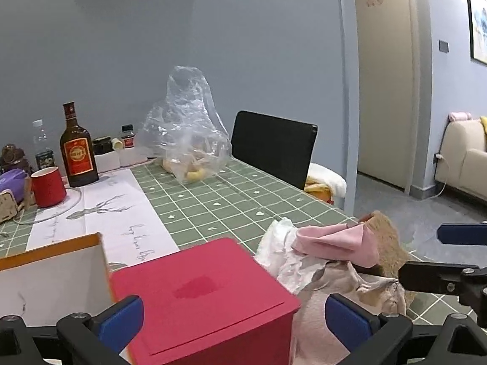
Q: Would a gripper starting at the right edge of the image have less or more risk of hitting the brown bottle seen at 76,140 than one at the left edge?
(A) less
(B) more
A: A
Q: Panning which way, left or right, would be a mistake if you want the pink cloth seen at 343,243 centred in the shot?
(A) left
(B) right
A: A
